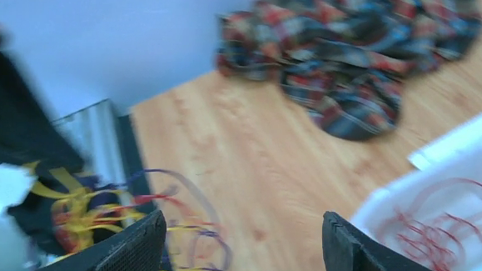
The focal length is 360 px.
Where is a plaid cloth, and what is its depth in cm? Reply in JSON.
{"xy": [341, 46], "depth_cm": 52.2}
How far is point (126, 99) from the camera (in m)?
0.687
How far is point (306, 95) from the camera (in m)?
0.545
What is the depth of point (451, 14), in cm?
55.7
